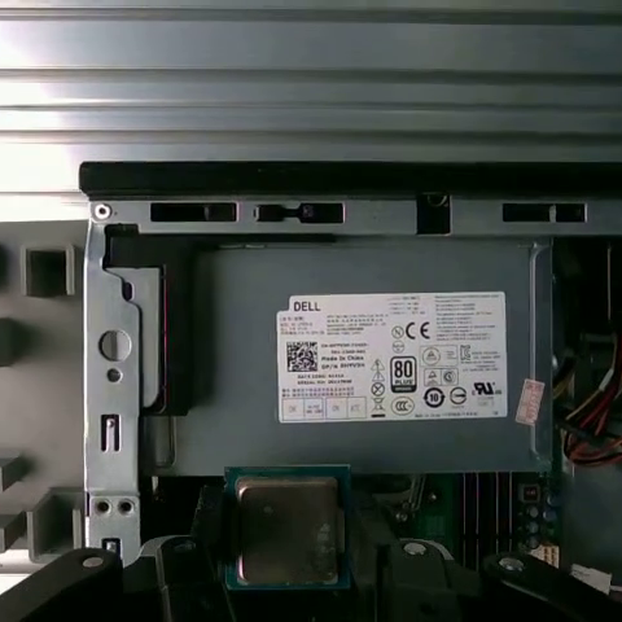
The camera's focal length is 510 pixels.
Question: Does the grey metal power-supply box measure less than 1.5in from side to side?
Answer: no

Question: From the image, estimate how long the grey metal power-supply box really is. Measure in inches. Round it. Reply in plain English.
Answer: It comes to about 5in.

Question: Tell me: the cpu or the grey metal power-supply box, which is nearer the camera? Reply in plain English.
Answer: Going with the cpu.

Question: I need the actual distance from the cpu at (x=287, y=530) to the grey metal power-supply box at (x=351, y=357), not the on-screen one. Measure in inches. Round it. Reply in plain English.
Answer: Approximately 2in.

